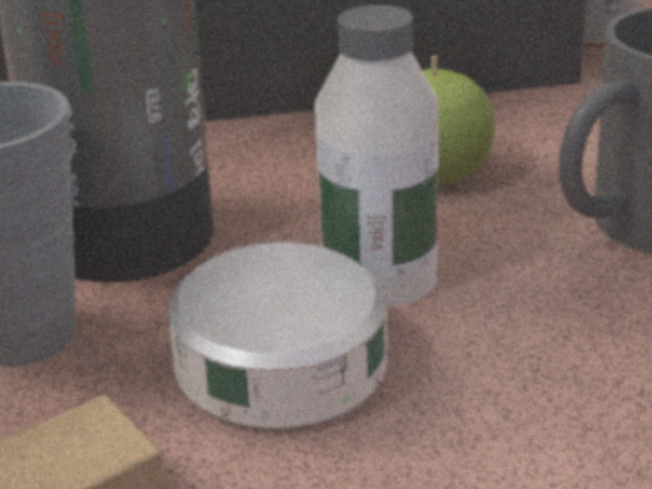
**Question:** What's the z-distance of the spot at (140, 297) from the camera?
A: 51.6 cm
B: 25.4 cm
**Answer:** A

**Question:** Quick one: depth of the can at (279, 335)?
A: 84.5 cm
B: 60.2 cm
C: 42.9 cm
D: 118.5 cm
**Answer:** C

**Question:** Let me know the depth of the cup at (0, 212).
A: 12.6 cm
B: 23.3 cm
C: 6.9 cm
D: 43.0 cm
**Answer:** D

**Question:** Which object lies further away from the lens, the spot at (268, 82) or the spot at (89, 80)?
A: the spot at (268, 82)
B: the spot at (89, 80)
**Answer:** A

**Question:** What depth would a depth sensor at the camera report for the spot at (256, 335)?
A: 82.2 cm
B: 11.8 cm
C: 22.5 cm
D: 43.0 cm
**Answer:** D

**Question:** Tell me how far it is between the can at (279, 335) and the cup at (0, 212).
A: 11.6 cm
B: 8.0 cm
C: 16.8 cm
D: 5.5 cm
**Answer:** A

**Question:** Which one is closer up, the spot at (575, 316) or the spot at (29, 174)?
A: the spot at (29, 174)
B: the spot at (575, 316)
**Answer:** A

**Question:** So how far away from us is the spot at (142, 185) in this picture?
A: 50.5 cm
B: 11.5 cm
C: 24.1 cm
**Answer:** A

